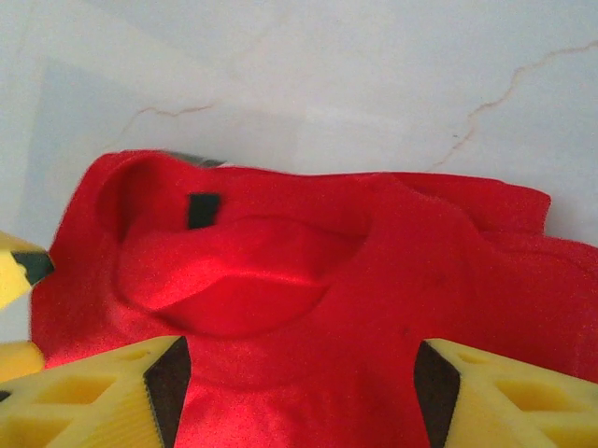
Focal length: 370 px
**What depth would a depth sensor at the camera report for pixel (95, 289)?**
185 millimetres.

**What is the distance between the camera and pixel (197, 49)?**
230 millimetres.

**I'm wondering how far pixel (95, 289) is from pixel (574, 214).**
212 millimetres.

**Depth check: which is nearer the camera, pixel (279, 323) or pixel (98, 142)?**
Pixel (279, 323).

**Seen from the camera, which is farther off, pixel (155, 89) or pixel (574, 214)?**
Pixel (155, 89).

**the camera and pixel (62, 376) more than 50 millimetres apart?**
Yep.

